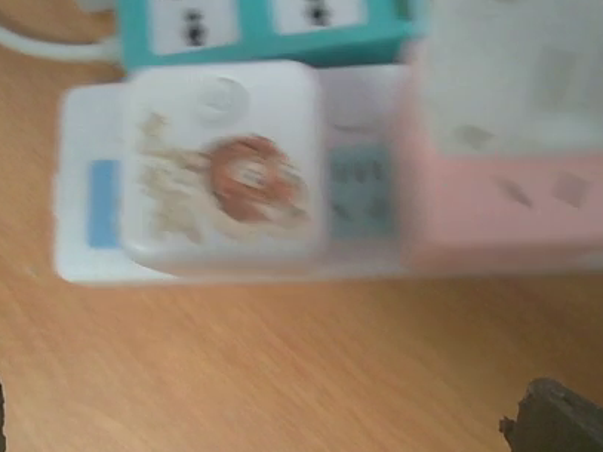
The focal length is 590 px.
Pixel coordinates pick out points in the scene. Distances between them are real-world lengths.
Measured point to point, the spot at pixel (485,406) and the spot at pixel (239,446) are 9.4 cm apart.
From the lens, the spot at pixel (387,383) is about 22.8 cm away.
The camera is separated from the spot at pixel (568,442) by 8.4 cm.
